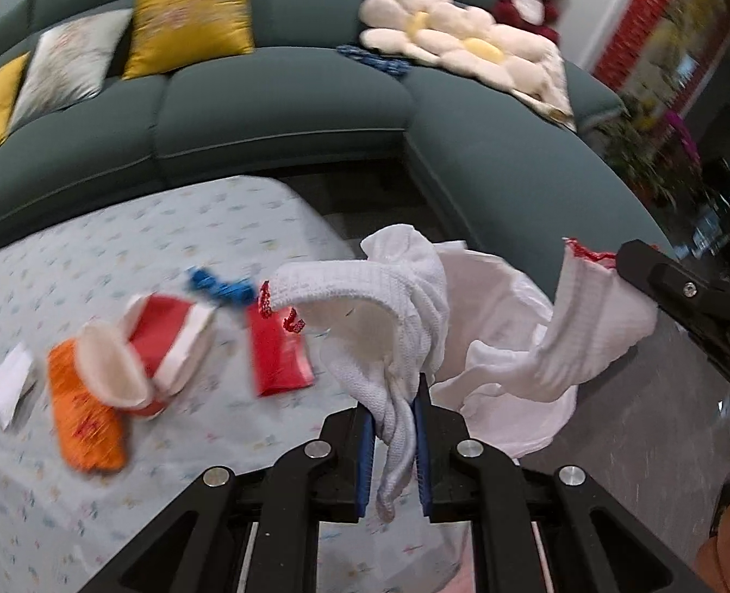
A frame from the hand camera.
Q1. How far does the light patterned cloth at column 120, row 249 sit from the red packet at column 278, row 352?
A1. 26.0cm

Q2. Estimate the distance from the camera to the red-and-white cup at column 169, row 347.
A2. 26.2cm

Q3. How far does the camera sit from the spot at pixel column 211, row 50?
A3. 74.4cm

